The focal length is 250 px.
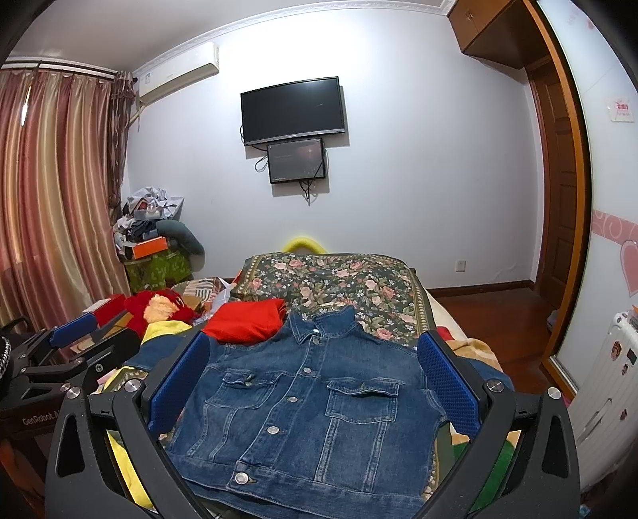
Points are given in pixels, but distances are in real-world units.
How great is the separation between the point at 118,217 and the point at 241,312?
1.89 meters

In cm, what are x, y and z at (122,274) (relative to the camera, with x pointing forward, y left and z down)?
(152.0, 150.1, 7.8)

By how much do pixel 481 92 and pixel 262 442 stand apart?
231.7cm

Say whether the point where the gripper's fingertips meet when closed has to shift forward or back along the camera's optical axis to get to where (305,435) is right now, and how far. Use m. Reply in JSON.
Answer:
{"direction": "forward", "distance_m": 0.136}

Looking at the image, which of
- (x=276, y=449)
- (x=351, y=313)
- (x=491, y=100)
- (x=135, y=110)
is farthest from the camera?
(x=135, y=110)

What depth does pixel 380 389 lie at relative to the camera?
377 millimetres

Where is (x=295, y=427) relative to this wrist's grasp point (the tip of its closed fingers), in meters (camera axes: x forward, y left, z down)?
(0.154, 0.023, 0.187)

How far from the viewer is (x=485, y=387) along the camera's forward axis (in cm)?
6.1

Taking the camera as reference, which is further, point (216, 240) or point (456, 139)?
point (216, 240)

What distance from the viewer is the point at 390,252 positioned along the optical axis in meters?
1.75

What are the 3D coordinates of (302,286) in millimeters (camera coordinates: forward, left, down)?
(924, 37, 82)

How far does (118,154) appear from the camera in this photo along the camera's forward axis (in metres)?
1.55

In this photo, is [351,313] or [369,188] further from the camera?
[369,188]

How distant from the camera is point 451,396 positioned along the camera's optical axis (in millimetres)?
72

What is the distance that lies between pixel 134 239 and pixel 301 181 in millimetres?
1334

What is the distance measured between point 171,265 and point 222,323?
4.274ft

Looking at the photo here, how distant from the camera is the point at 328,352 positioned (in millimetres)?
538

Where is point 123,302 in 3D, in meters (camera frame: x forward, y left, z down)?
(1.064, 1.055, 0.211)

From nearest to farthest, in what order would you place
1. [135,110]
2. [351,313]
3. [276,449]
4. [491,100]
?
[276,449] < [351,313] < [491,100] < [135,110]

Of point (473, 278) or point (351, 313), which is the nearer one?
point (351, 313)

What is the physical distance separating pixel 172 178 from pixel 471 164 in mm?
2395

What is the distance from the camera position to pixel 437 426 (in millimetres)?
271

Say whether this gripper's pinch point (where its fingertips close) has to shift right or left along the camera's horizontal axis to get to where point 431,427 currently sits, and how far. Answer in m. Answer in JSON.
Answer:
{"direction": "right", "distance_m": 0.174}

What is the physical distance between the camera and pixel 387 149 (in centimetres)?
151.1

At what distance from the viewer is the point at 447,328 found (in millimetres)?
636

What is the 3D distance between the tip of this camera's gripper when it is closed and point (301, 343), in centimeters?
46.2

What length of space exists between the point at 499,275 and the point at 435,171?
1.07 meters
